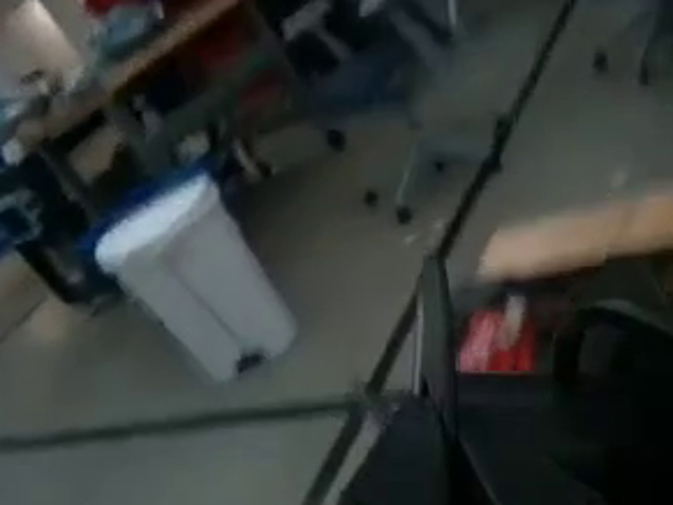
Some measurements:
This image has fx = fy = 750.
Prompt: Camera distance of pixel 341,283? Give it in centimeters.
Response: 289.2 centimeters.

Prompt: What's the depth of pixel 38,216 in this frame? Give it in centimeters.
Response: 396.7 centimeters.

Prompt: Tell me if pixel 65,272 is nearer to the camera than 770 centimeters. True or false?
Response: True.

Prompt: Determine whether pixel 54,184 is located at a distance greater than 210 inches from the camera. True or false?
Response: False.

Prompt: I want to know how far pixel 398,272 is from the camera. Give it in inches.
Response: 106.4 inches.

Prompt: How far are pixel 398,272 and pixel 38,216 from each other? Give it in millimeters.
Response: 2171 millimeters.

